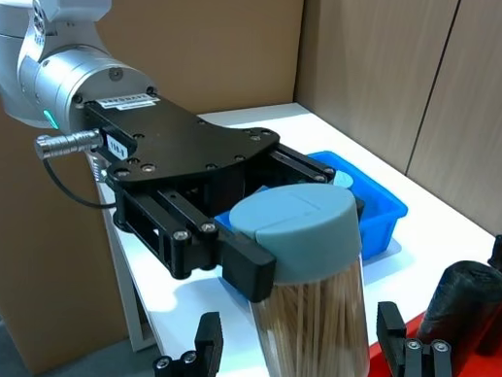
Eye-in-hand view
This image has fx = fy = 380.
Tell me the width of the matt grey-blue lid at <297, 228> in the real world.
3.9 centimeters.
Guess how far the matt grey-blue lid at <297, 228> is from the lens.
12.8 centimeters.
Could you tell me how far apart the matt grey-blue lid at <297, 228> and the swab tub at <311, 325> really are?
3.9 centimeters.
